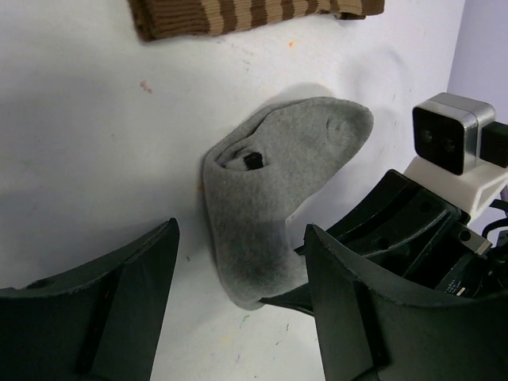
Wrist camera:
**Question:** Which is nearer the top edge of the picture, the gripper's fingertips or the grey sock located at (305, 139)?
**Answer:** The grey sock located at (305, 139) is closer to the top edge than the gripper's fingertips.

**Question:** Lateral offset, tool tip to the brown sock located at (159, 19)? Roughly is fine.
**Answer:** Should be 3 centimeters to the left.

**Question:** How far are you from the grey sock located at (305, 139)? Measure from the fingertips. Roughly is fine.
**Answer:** Estimated at 9 centimeters.

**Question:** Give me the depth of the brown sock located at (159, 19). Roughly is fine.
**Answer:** That's 11 centimeters.

